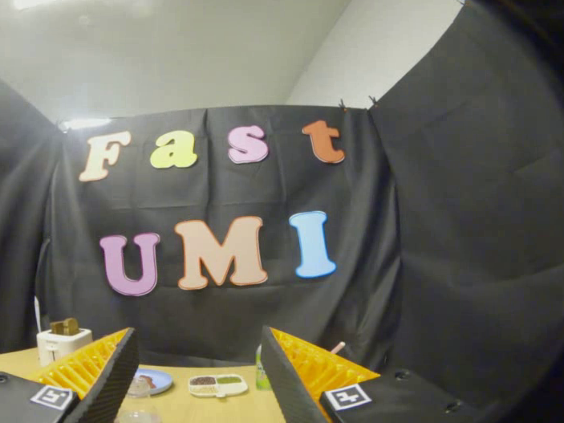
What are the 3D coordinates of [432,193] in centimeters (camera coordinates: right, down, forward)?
(60.1, -9.0, 91.0)

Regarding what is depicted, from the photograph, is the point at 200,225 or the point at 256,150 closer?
the point at 200,225

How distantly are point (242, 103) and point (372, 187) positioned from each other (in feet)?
3.452

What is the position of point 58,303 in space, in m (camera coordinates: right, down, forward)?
(-1.016, 0.498, 0.831)

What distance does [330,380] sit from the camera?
87 millimetres

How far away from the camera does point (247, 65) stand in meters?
1.314

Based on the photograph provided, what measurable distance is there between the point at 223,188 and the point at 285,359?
1095 mm

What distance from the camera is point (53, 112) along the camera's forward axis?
3.714 ft

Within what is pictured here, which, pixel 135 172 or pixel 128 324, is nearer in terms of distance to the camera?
pixel 128 324

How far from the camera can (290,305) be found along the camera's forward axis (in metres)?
0.940

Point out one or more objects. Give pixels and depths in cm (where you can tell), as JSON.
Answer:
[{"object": "white toaster", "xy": [61, 343], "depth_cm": 41.3}, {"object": "small divided tray", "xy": [217, 385], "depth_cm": 54.1}, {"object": "green-tinted bottle", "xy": [262, 374]}, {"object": "blue plate", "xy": [156, 380], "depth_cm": 52.2}]

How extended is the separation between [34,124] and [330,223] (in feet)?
5.730

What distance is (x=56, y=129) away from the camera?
1190mm

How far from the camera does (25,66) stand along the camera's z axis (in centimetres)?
69.5

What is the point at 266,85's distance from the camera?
4.926 ft

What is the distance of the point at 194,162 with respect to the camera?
121.6 cm

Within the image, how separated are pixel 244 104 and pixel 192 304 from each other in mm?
1409

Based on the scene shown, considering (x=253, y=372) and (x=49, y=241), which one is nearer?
(x=253, y=372)
